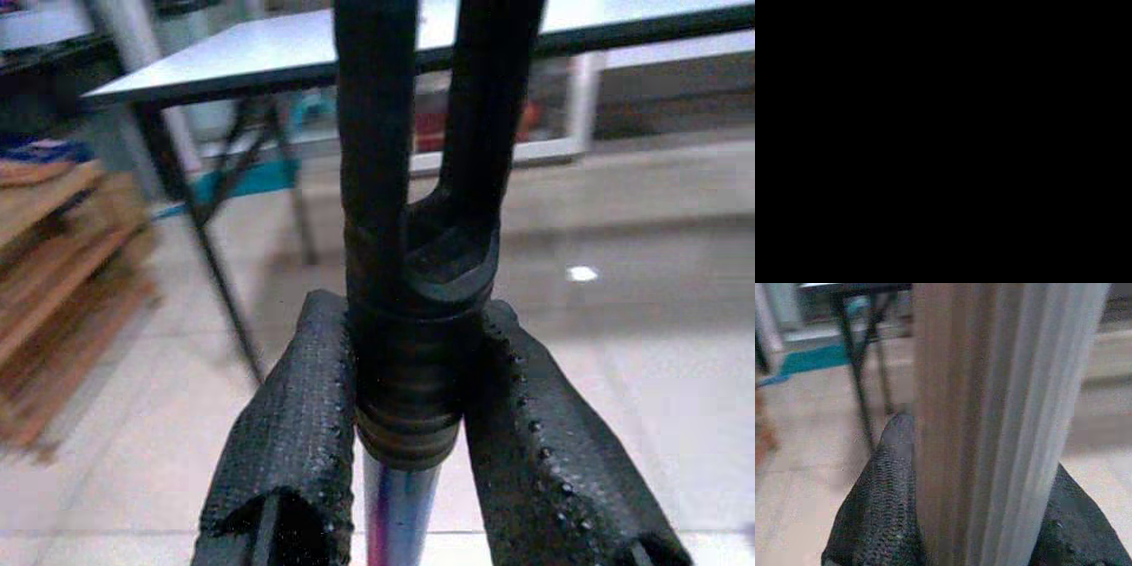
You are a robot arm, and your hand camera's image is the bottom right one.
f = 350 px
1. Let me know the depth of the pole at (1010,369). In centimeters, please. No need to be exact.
5
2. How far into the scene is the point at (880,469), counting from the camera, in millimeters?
66
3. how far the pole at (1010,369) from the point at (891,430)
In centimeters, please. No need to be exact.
3
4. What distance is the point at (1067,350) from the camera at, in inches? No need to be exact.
2
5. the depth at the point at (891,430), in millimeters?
76
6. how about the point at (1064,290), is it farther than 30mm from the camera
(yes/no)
Yes
